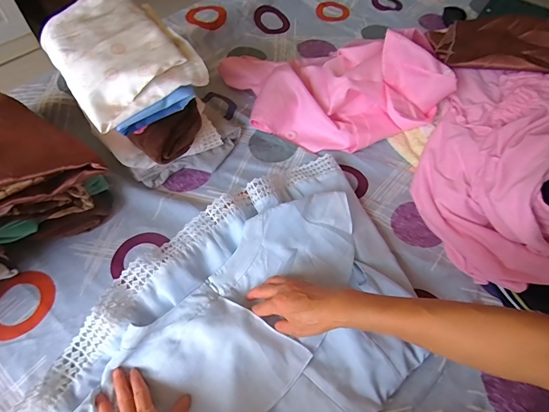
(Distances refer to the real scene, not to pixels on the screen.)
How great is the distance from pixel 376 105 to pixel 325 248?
320 millimetres

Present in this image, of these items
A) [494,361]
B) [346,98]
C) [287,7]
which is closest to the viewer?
[494,361]

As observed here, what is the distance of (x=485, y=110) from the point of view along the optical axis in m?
0.581

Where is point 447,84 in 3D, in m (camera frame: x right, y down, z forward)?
(0.300, -0.210, 0.583)

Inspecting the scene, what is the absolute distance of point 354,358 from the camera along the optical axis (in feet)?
1.411

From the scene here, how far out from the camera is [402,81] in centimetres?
63.6

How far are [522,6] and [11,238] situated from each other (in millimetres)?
1237

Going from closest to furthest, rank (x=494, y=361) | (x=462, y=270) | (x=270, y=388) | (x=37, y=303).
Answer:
1. (x=494, y=361)
2. (x=270, y=388)
3. (x=37, y=303)
4. (x=462, y=270)

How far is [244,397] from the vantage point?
0.410m

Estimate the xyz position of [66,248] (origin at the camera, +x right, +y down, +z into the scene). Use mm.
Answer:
(-321, 66, 521)

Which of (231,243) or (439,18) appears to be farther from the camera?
(439,18)

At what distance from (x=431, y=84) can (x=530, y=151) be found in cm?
19.8

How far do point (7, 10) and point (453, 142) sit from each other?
4.958 feet

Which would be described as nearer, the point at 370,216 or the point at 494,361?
the point at 494,361

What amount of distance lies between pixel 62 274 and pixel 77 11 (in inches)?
15.50

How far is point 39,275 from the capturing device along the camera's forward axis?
494mm

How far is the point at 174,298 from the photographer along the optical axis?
46.8 centimetres

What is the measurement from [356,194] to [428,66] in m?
0.251

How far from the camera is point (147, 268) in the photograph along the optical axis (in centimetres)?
47.2

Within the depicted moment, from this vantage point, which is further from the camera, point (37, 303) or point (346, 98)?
point (346, 98)

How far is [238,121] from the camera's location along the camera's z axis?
2.216ft

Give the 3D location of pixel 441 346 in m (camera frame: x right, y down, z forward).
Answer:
(0.166, 0.140, 0.335)

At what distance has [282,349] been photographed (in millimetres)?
439
